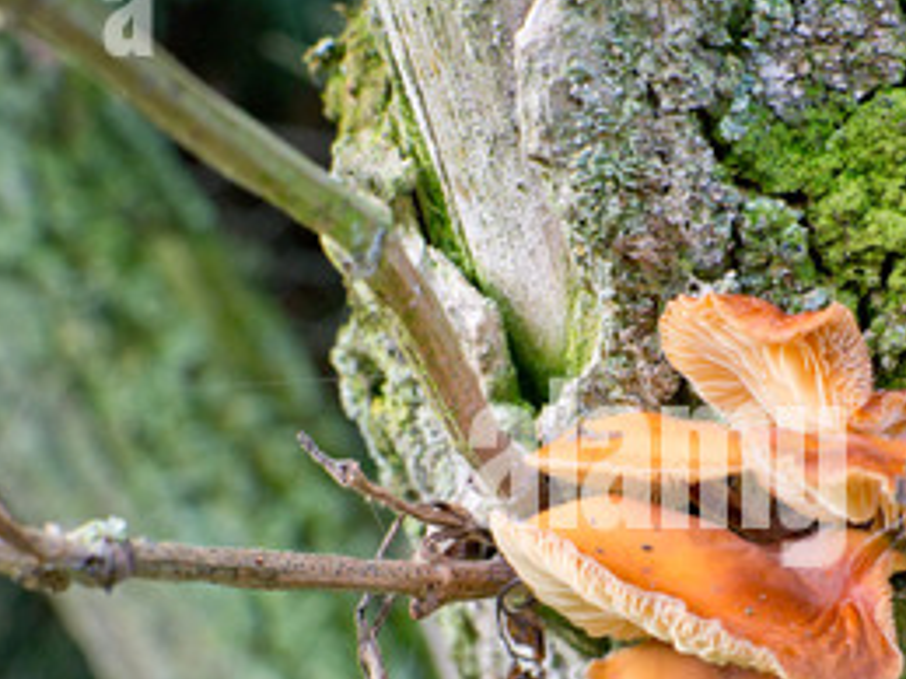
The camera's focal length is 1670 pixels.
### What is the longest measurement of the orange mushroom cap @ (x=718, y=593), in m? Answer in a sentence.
Along its longest axis, the orange mushroom cap @ (x=718, y=593) measures 0.048 metres.

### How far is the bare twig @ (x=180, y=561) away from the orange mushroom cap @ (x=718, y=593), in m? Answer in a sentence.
In the real scene, the bare twig @ (x=180, y=561) and the orange mushroom cap @ (x=718, y=593) are separated by 0.062 metres, point to point.

